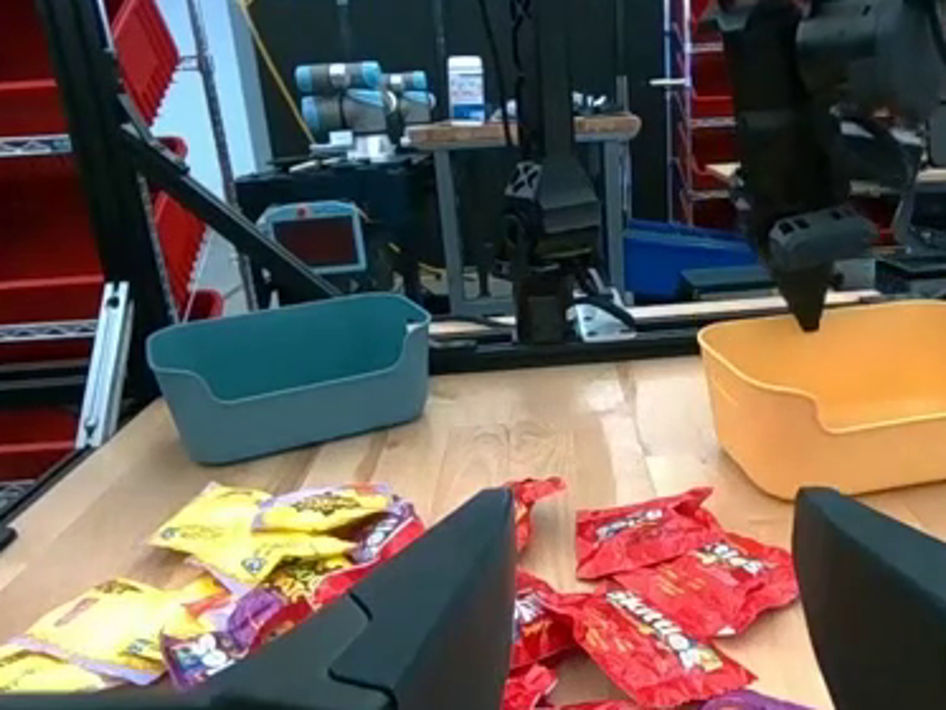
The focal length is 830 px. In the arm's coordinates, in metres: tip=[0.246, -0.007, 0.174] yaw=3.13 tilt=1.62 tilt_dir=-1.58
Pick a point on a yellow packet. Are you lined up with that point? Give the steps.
Yellow packet: pixel (8, 670)
Spot straight below the gripper: below the picture
Offset right in the picture: about -0.273 m
Offset up in the picture: about 0.201 m
Picture right, in the arm's axes = (cos(yaw), sin(yaw)) = (cos(3.13), sin(3.13)) = (-1.000, 0.012)
Picture up, in the arm's axes = (-sin(yaw), cos(yaw)) = (-0.012, -1.000)
Move = offset right * picture right + offset up * picture up = -0.273 * (-1.000, 0.012) + 0.201 * (-0.012, -1.000) = (0.271, -0.204) m
New position = tip + move = (0.246, -0.007) + (0.271, -0.204) = (0.517, -0.211) m
Distance to move = sqrt(0.271^2 + (-0.204)^2) = 0.339 m
Lined up (within 0.02 m)? 0.339 >= 0.02, so no
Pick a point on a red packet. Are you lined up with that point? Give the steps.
Red packet: pixel (645, 533)
Spot straight below the gripper: below the picture
Offset right in the picture: about 0.011 m
Offset up in the picture: about 0.297 m
Picture right, in the arm's axes = (cos(yaw), sin(yaw)) = (cos(3.13), sin(3.13)) = (-1.000, 0.012)
Picture up, in the arm's axes = (-sin(yaw), cos(yaw)) = (-0.012, -1.000)
Move = offset right * picture right + offset up * picture up = 0.011 * (-1.000, 0.012) + 0.297 * (-0.012, -1.000) = (-0.015, -0.297) m
New position = tip + move = (0.246, -0.007) + (-0.015, -0.297) = (0.231, -0.304) m
Distance to move = sqrt((-0.015)^2 + (-0.297)^2) = 0.297 m
Lined up (within 0.02 m)? 0.297 >= 0.02, so no
